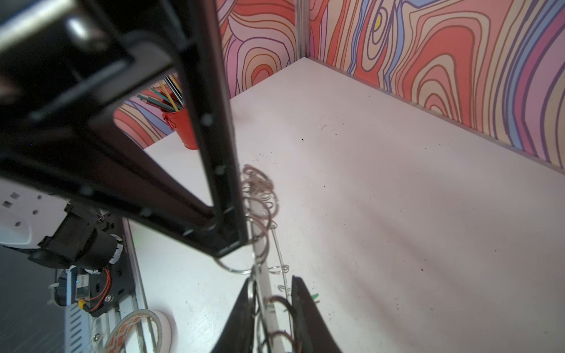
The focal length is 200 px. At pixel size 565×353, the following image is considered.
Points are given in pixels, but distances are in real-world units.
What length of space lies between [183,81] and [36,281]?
601 mm

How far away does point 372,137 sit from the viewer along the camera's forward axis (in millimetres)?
468

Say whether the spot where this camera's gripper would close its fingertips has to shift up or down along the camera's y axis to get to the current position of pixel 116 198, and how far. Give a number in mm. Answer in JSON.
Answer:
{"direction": "up", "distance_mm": 45}

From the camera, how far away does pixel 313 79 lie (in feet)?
2.113

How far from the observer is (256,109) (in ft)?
1.963

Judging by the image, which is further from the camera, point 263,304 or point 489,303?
point 489,303

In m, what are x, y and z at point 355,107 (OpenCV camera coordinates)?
(0.228, -0.174, 0.537)

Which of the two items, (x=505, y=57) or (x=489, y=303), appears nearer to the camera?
(x=489, y=303)

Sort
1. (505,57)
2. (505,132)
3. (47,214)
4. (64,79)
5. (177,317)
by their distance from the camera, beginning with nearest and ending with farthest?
(64,79), (47,214), (177,317), (505,57), (505,132)

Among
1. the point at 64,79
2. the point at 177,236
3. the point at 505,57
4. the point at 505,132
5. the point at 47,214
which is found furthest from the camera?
the point at 505,132

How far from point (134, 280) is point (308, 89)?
0.622m

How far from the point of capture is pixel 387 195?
379 millimetres

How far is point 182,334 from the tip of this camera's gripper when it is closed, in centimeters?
30.9

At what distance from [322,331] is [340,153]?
0.427m

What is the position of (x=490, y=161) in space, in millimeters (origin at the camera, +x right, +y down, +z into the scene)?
(429, -26, 385)

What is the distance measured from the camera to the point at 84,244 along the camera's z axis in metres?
0.315

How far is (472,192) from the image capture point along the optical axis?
35.7 cm

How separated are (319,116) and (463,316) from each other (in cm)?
44.6

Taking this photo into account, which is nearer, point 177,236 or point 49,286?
point 177,236

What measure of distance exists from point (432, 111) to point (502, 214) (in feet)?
0.898

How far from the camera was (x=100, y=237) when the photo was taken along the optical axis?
0.353 meters

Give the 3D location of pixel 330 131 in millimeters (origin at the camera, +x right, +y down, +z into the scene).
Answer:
(149, -106, 499)

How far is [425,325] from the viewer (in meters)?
0.267

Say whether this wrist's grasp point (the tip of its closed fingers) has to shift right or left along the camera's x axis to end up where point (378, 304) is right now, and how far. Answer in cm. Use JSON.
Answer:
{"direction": "right", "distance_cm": 15.8}

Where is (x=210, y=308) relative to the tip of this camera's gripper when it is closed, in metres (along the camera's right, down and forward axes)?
(-0.096, 0.150, 0.225)

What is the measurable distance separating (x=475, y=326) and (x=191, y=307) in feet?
1.327

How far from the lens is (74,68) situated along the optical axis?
0.132ft
